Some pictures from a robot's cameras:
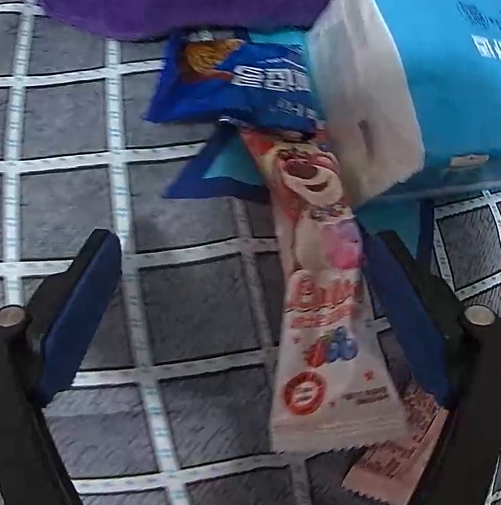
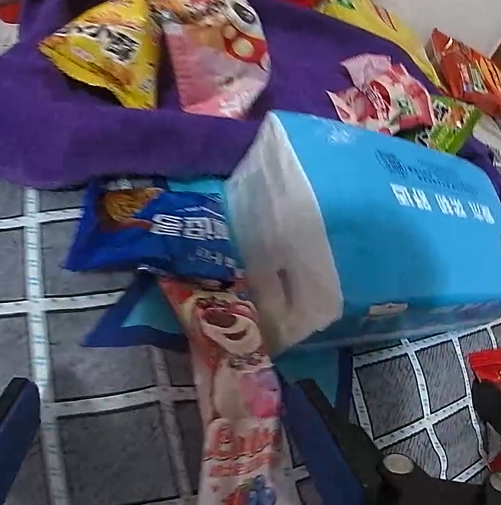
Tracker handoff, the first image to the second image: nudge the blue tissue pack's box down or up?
Down.
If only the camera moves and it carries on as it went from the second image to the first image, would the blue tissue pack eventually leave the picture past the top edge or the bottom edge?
The top edge.
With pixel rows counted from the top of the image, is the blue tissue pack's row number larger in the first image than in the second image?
No.
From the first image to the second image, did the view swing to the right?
Yes.
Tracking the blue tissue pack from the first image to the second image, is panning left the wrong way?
No.
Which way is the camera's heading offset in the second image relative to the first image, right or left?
Right.
